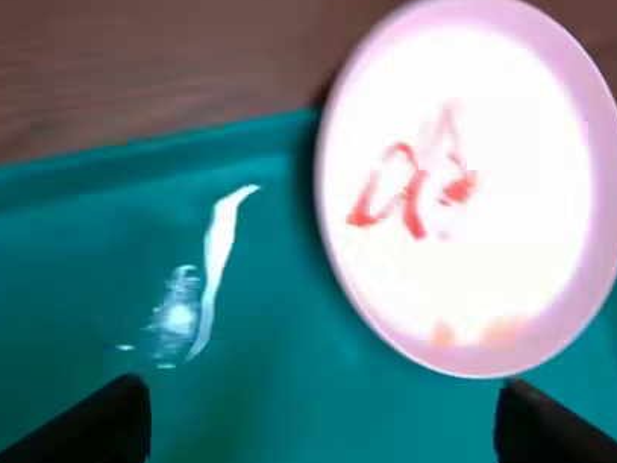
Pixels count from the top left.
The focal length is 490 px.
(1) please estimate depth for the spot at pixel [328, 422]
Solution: 23.0 centimeters
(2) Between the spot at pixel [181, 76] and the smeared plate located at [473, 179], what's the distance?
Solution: 15.8 centimeters
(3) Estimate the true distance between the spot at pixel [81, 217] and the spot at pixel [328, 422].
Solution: 14.2 centimeters
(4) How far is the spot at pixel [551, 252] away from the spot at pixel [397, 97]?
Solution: 12.8 centimeters
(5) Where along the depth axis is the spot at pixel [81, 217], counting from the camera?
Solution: 20.4 centimeters
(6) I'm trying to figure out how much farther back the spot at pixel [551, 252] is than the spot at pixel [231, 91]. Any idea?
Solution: 4.6 centimeters
